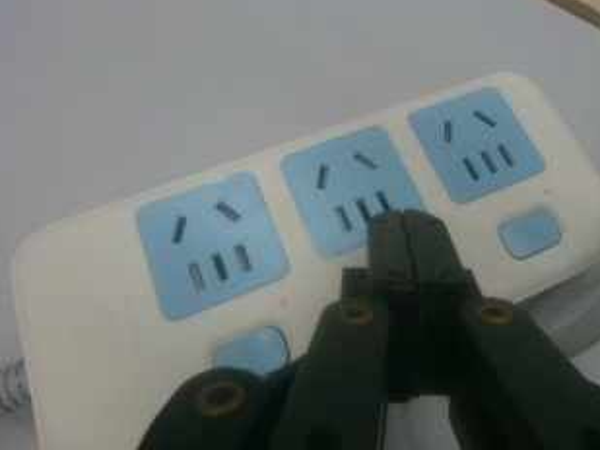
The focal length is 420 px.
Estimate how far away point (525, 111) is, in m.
0.14
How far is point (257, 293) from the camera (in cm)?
11.0
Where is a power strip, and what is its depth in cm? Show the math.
Location: (181, 282)
Opposite edges: (27, 360), (585, 157)
Apparent size = sqrt((585 - 27)^2 + (360 - 157)^2) = 594 px
Physical size: about 16.3 cm
Depth = focal length * physical size / apparent size = 420 * 16.3 / 594 = 11.5 cm
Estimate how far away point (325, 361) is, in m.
0.06
